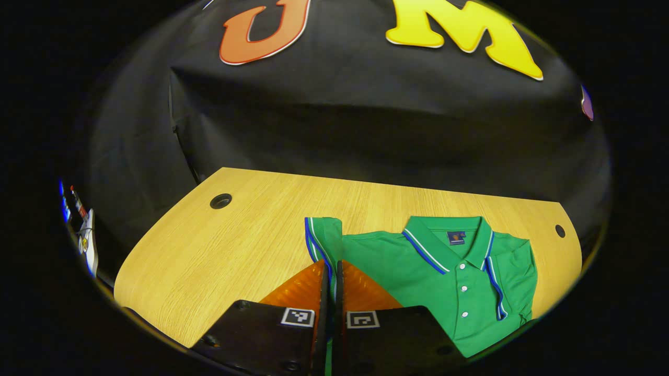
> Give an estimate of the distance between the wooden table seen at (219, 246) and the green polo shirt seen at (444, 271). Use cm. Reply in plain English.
The segment joining the wooden table seen at (219, 246) and the green polo shirt seen at (444, 271) has a length of 34.2 centimeters.
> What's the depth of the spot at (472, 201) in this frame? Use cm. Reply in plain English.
The spot at (472, 201) lies at roughly 28.3 centimeters from the camera.
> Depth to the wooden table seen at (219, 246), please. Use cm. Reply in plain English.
From the look of it, the wooden table seen at (219, 246) is 22.4 centimeters from the camera.
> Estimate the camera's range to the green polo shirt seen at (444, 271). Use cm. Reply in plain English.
Along the camera's viewing axis, the green polo shirt seen at (444, 271) is 15.3 centimeters out.
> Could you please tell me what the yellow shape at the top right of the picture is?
It is a large yellow letter that looks like an M.
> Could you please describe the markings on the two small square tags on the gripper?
They have black-and-white square patterns, like printed fiducial markers.
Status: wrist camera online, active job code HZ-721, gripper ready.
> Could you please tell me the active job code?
HZ-721
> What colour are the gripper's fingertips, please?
Orange
